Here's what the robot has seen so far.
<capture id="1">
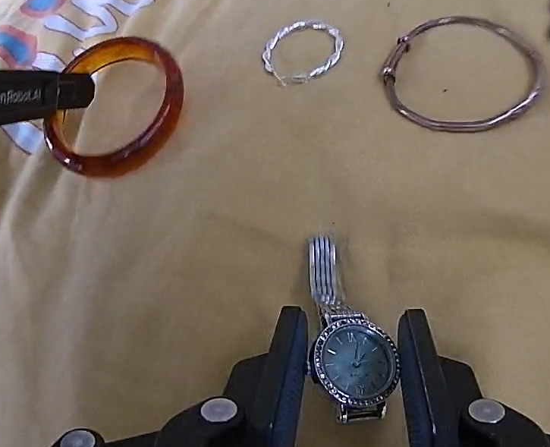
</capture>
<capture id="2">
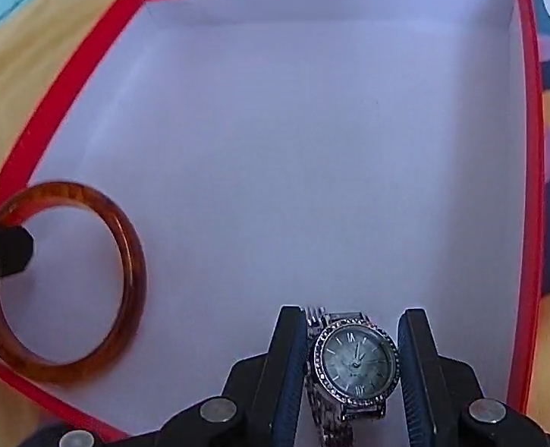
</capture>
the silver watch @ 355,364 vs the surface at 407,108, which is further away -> The surface at 407,108.
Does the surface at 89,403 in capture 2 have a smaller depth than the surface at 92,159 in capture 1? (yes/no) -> Yes.
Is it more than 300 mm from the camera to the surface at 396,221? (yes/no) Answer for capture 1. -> No.
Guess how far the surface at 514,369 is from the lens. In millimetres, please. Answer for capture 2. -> ~103 mm.
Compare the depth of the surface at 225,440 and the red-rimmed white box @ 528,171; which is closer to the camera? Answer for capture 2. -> The surface at 225,440.
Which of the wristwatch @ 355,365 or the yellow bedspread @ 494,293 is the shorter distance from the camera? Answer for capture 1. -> The wristwatch.
